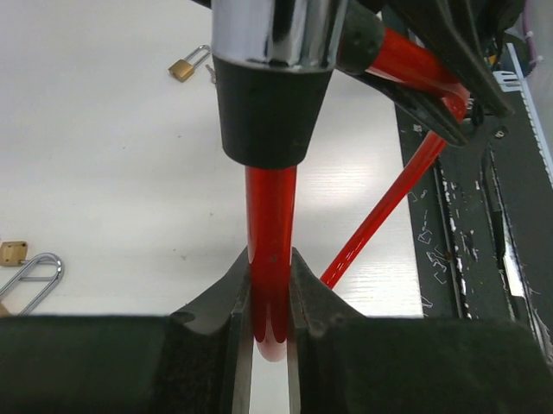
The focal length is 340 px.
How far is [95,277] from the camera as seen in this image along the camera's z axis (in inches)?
15.69

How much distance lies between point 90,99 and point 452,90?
533 millimetres

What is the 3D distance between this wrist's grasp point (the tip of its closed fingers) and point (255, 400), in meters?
0.254

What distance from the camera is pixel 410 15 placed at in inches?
4.23

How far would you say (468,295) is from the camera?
13.94 inches

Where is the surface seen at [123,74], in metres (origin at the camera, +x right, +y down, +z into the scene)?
(-0.241, -0.214, 0.518)

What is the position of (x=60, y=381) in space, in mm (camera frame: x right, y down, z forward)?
(-20, 16, 31)

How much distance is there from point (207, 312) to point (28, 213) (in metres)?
0.480

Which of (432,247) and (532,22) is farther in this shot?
(532,22)

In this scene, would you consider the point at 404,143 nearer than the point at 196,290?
No

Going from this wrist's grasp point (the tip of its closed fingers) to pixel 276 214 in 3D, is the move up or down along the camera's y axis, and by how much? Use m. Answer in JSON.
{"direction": "up", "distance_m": 0.018}

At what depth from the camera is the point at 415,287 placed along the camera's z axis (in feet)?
1.187

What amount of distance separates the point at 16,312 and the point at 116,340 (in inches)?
18.67

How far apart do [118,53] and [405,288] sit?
551 mm

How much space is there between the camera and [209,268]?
39.0 centimetres

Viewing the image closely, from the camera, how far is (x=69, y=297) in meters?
0.392

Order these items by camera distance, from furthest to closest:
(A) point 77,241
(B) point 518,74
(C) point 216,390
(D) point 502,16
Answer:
1. (B) point 518,74
2. (A) point 77,241
3. (D) point 502,16
4. (C) point 216,390

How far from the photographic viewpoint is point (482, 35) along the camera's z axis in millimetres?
384

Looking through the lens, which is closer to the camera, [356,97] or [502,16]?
[502,16]

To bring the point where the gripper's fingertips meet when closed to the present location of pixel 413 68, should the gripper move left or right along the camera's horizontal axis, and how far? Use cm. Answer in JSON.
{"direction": "right", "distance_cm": 4.7}

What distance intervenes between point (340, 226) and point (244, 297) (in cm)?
31.4

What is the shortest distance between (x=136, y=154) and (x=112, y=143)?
4.4cm

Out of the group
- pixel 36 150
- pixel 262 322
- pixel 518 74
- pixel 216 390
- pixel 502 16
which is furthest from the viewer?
pixel 36 150

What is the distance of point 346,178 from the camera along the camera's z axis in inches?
16.40

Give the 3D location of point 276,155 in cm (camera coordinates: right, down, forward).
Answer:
(0.0, -1.3, 7.6)

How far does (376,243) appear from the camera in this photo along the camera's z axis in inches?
15.07

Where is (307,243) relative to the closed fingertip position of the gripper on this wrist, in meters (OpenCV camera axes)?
(0.037, 0.018, 0.241)
